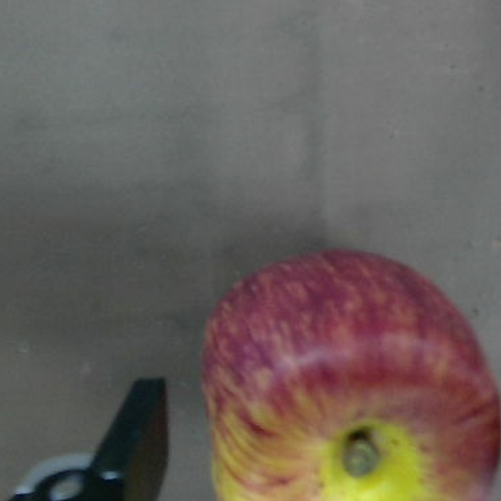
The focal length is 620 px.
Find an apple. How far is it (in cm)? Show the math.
Position in the image: (351, 394)
Opposite edges: (204, 386), (496, 386)
Size in the image = 496 - 204 = 292 px
True size ≈ 6.3 cm
Depth = focal length * true size / size in the image = 620 * 6.3 / 292 = 13.4 cm
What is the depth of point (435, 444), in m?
0.13
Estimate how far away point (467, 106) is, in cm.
17.4
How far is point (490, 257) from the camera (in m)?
0.18
